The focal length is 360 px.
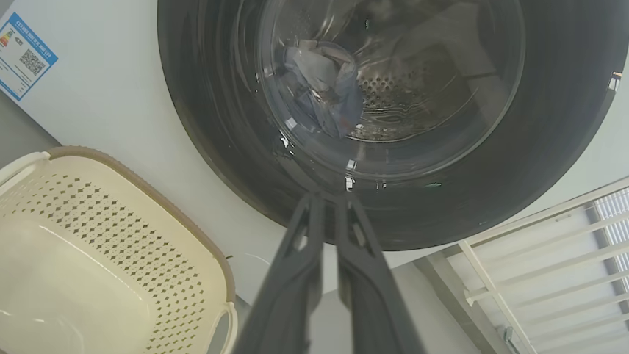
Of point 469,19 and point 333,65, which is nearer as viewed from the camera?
point 469,19

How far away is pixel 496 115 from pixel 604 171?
17.5 cm

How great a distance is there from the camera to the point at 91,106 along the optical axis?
0.446 meters

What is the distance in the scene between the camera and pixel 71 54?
0.407 m

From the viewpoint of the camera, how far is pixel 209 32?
1.150 ft

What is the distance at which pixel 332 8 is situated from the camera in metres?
0.379

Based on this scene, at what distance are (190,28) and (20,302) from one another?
0.345 metres

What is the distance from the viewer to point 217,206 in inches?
20.37

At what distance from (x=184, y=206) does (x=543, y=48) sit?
1.595 feet

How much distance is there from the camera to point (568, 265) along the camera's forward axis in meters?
1.364

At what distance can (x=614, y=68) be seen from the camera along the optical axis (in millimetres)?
306

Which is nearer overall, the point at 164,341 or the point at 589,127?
the point at 589,127

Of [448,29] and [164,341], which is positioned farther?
[164,341]

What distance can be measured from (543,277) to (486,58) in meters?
1.401

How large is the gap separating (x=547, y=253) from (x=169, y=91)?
58.76 inches

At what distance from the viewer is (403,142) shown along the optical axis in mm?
455

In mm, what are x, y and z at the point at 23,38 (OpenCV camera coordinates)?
(-335, -158, 403)

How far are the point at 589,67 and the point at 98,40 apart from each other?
1.688 feet

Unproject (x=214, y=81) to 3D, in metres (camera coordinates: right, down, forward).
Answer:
(-0.107, -0.102, 0.380)

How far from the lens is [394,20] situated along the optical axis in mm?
379

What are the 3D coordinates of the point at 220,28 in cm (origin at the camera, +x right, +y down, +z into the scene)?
(-9.5, -15.0, 35.1)
